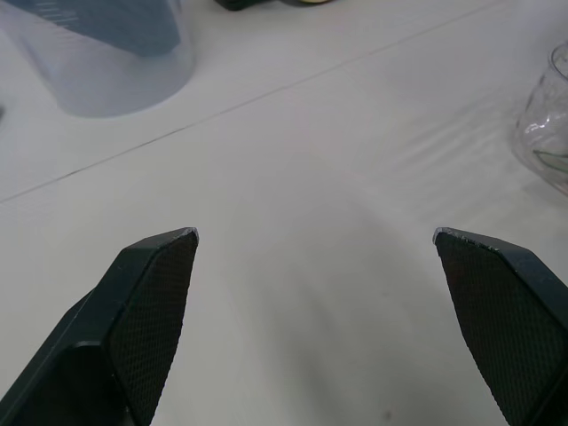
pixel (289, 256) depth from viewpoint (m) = 0.228
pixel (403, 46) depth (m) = 0.388
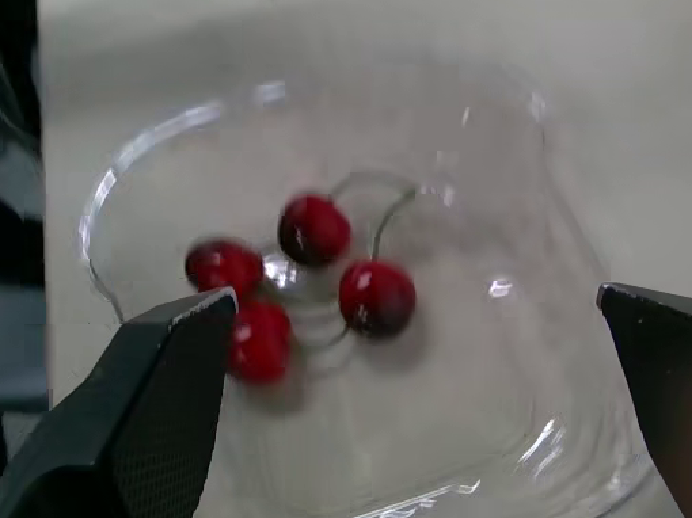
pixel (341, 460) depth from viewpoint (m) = 0.200
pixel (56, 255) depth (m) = 0.256
